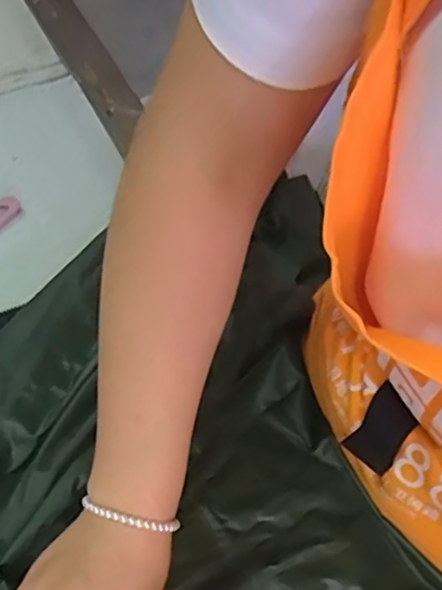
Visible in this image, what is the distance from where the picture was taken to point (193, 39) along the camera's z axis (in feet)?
1.021

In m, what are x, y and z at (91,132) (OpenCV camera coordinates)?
(-0.127, -0.148, 0.636)

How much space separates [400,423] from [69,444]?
208 millimetres

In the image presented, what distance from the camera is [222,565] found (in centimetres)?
40.6

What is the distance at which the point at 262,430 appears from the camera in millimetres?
472

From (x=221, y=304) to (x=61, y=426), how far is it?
14.5 centimetres

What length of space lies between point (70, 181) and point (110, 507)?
0.353m

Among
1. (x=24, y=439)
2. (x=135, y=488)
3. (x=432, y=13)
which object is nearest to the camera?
(x=432, y=13)

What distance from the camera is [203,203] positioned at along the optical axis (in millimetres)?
328

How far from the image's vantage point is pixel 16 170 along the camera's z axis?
586 millimetres

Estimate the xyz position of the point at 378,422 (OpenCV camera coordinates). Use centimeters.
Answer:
(9.4, 8.0, 38.6)

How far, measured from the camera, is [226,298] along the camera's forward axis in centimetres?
35.6

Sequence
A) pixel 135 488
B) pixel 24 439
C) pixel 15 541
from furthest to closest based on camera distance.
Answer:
pixel 24 439
pixel 15 541
pixel 135 488

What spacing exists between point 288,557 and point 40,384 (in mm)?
214

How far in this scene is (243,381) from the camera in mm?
466

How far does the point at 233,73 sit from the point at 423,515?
265 mm

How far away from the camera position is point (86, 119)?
0.646 m

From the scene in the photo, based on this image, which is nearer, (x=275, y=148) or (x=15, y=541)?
(x=275, y=148)

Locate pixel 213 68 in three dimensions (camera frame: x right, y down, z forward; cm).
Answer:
(-0.6, -9.4, 30.7)

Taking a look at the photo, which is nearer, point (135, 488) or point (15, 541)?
point (135, 488)

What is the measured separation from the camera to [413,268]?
0.955 feet

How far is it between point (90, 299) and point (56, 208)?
0.447 feet
